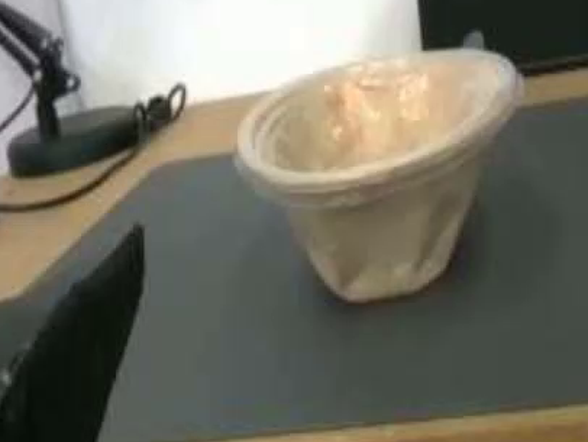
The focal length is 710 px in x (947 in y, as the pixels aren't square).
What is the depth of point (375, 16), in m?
0.883
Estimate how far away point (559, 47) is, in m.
0.710
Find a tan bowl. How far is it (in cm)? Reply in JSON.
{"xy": [394, 218], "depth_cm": 32.1}
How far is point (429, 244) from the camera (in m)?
0.345
